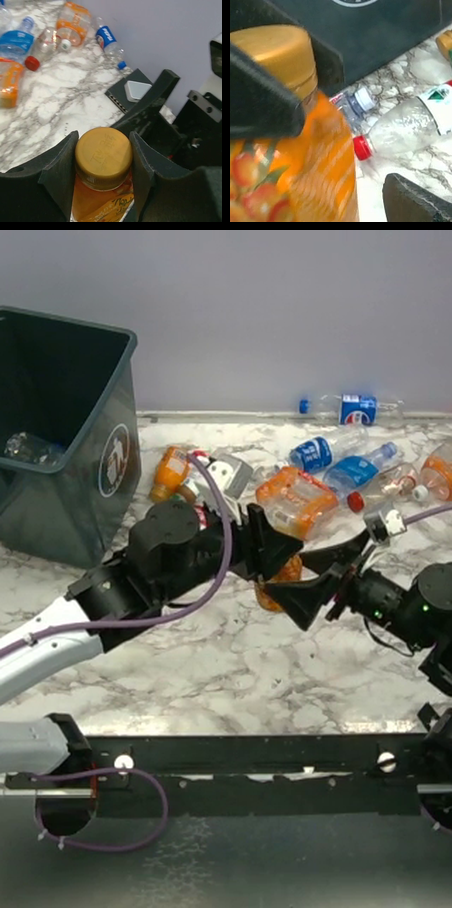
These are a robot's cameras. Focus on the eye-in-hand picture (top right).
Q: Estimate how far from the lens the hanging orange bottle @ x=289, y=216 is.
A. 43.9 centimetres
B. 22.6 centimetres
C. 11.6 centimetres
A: C
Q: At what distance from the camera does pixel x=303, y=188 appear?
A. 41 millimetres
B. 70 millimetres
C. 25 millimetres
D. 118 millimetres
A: D
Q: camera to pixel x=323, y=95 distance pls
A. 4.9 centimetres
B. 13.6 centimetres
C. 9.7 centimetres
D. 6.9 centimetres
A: B
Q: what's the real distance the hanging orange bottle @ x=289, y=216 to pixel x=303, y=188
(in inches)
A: 0.4 inches.
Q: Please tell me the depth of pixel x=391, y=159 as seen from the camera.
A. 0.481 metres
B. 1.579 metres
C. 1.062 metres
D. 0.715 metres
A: A
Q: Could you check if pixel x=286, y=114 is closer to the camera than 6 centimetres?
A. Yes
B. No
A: B
